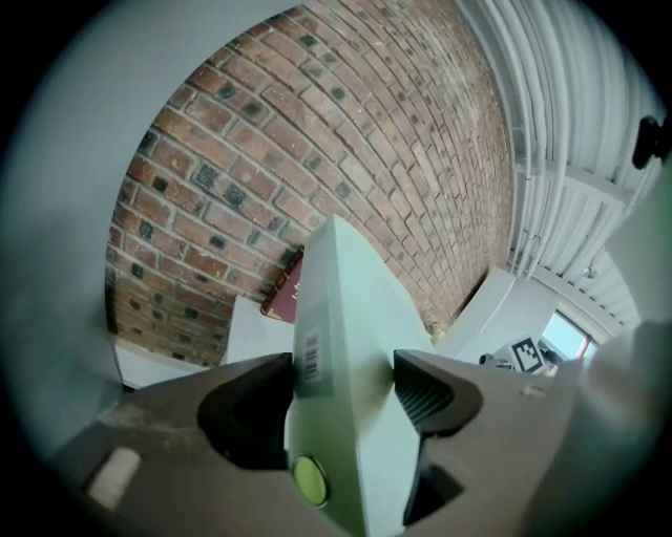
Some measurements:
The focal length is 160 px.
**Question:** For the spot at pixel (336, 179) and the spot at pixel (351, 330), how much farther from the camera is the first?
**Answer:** About 29.3 cm further away.

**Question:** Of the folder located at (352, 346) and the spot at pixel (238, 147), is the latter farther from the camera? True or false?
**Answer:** True

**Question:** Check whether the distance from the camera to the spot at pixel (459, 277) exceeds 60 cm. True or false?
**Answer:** True

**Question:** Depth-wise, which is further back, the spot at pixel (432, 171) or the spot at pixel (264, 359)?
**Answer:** I'd go with the spot at pixel (432, 171).

